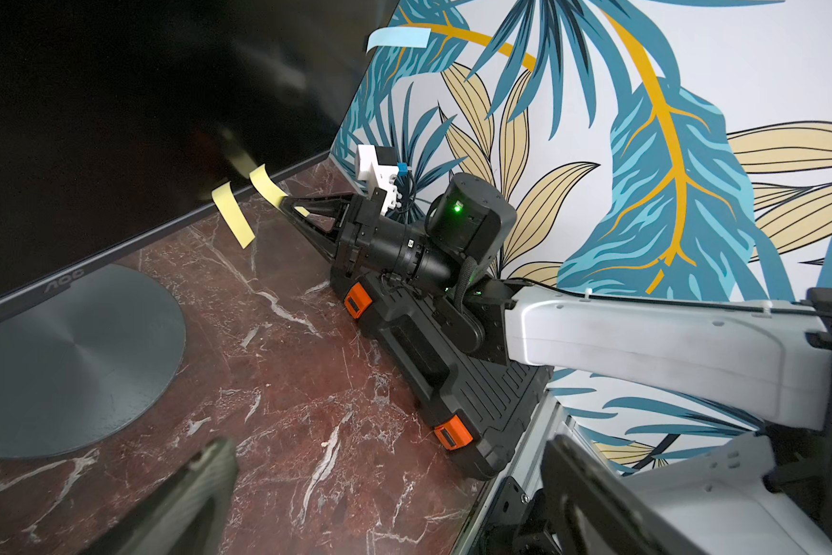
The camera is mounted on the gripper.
sideways offset of the pale blue sticky note located at (397, 37) from fingertips (inches; positive means left) = -0.4
TCP correction for the pale yellow sticky note located at (222, 194) (inches; count left and up as positive) = (6.3, 0.2)
EE vertical move in image to aim at the pale blue sticky note located at (397, 37) = up
the pale blue sticky note located at (397, 37) axial distance ahead of gripper (inches) = 13.3
the pale yellow sticky note located at (222, 194) approach depth from fingertips (inches) = 9.6
